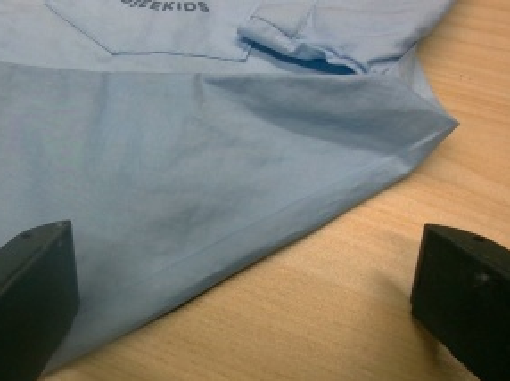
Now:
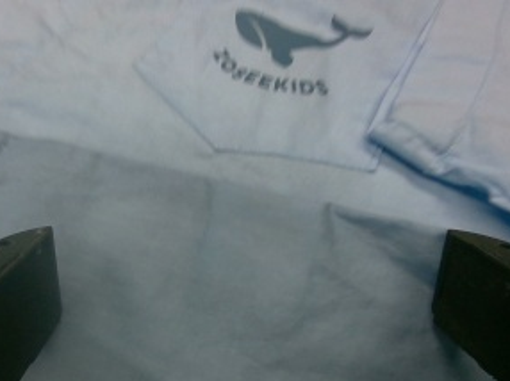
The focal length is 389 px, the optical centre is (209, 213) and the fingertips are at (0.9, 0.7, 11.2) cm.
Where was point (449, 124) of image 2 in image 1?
[296, 14]
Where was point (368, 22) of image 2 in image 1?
out of view
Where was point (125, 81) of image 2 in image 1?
[38, 14]
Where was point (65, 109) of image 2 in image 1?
out of view
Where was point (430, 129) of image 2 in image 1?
[282, 19]
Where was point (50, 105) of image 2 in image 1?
out of view
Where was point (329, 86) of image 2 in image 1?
[209, 6]
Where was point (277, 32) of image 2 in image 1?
out of view
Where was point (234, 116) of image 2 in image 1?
[128, 30]
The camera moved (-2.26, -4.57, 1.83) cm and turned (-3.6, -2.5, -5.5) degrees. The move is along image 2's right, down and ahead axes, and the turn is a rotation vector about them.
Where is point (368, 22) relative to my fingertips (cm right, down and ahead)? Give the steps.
In image 1: out of view, so can't triangulate
Depth by eye ≈ 14.0 cm
Right of the camera = (x - centre x) * depth / focal length = (368 - 209) * 14.0 / 389 = 5.7 cm
Down from the camera = (y - centre y) * depth / focal length = (22 - 213) * 14.0 / 389 = -6.9 cm
From the fingertips = (right, down, depth) - fingertips = (5.7, -6.9, 14.0) - (0.9, 0.7, 11.2) = (4.8, -7.6, 2.8) cm
Would closing now pinch that exact spot? no
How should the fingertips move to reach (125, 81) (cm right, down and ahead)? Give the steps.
In image 1: (38, 14)
Lens distortion: small
Without the rotation = (38, 14) rotated by (3.6, 2.5, 5.5) degrees = (73, -29)
Parallax in y = -29 - 81 = -110 px
Pixels from centre = -29 - 213 = -242 px
Depth = (focal length * move down - pixels from centre * move ahead) / parallax = (389 * (-4.57) - (-242) * 1.83) / (-110) = (-1777.73 - (-442.86)) / (-110) = -1334.87 / (-110) = 12.1 cm
Right of the camera = (x - centre x) * depth / focal length = (125 - 209) * 12.1 / 389 = -2.6 cm
Down from the camera = (y - centre y) * depth / focal length = (81 - 213) * 12.1 / 389 = -4.1 cm
From the fingertips = (right, down, depth) - fingertips = (-2.6, -4.1, 12.1) - (0.9, 0.7, 11.2) = (-3.5, -4.8, 0.9) cm
Would closing now pinch that exact spot? no
